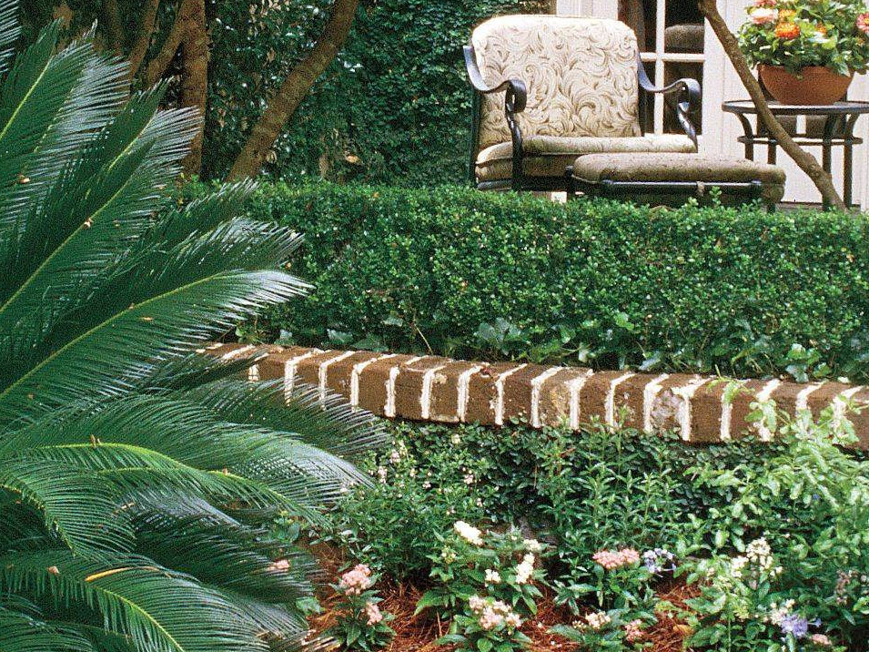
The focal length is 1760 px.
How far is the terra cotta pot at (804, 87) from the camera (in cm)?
600.0
